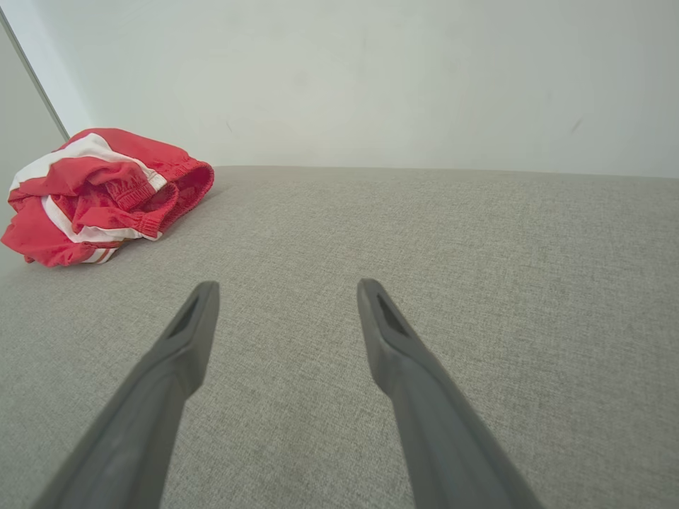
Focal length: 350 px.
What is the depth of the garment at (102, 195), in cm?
37.5
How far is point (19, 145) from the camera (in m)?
0.865
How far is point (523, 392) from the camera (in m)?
0.147
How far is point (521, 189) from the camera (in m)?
0.296
